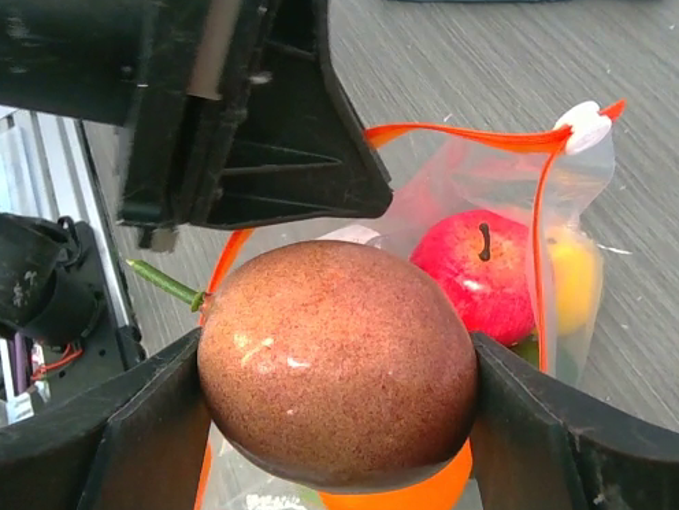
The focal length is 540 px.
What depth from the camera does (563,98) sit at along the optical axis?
1.553 feet

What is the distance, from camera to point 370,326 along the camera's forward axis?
0.111 meters

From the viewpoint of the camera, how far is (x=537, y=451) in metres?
0.088

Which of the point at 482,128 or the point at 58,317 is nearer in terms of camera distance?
the point at 58,317

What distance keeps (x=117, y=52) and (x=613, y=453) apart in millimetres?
124

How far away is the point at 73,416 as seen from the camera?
0.281 feet

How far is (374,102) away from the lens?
52.3 centimetres

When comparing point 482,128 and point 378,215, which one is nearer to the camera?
point 378,215

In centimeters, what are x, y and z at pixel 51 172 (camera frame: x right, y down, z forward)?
(-31.3, -9.0, 58.8)

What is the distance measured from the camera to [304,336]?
0.360ft

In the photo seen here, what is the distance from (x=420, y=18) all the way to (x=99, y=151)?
1.214 feet

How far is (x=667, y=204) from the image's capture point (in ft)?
1.339

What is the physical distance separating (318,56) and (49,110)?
6.9 centimetres

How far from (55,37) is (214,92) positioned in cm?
3.5

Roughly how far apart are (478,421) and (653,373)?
0.977 ft

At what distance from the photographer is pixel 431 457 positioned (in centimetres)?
11.0

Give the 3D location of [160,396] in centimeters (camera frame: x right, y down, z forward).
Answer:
(-3.4, 2.7, 10.2)

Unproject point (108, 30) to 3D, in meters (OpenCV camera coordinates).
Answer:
(-0.051, -0.049, 0.121)

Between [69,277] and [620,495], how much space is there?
47.3 cm

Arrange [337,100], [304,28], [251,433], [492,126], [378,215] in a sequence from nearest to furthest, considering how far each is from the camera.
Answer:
[251,433]
[304,28]
[337,100]
[378,215]
[492,126]

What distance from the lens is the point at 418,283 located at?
124mm

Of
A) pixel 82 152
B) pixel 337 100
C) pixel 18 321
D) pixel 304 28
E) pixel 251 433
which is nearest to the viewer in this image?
pixel 251 433

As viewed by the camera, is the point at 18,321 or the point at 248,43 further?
the point at 18,321
